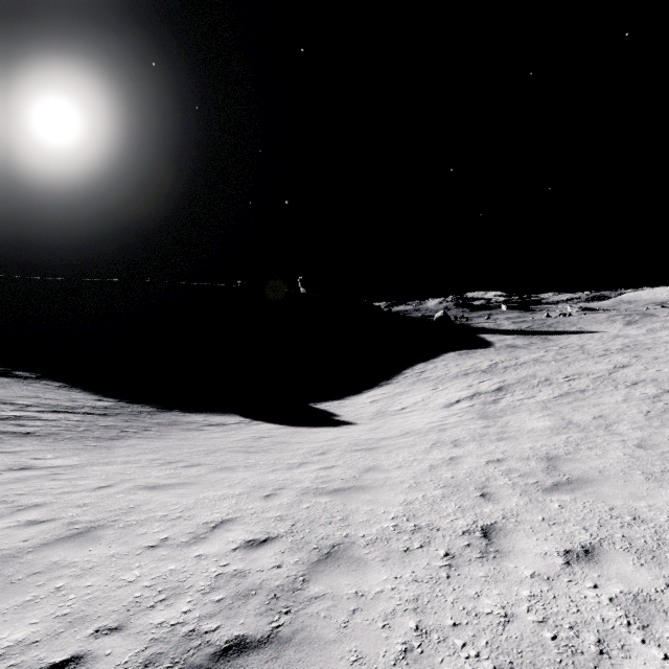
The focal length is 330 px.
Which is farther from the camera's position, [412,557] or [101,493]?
[101,493]

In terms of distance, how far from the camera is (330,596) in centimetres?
360

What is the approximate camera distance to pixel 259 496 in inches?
270

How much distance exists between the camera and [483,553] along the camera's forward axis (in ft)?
13.6

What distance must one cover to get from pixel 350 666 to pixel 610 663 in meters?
1.96

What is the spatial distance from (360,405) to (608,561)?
2017 centimetres

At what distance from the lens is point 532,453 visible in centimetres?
825

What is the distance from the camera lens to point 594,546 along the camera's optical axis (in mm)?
4039

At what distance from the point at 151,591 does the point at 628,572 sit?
5187 millimetres

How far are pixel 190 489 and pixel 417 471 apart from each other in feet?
17.0

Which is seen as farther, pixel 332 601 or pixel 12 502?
pixel 12 502

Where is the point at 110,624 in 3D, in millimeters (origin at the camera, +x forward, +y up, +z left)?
(3281, -2845, 2199)

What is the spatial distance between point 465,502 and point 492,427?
6.87m

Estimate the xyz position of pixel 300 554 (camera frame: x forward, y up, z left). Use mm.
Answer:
(4453, -2929, 452)

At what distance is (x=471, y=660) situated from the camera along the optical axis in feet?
8.71

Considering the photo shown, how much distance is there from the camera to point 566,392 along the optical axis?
53.3 feet

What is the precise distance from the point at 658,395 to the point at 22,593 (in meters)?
18.0

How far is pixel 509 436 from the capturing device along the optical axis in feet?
33.5

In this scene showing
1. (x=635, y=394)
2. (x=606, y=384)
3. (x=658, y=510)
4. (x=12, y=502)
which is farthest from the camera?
(x=606, y=384)

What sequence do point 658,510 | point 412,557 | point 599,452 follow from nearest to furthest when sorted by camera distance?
point 412,557, point 658,510, point 599,452

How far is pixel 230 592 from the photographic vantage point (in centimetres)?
372

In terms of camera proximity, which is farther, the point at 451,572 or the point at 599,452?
the point at 599,452

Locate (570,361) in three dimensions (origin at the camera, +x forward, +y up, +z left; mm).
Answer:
(25625, -2042, -18058)
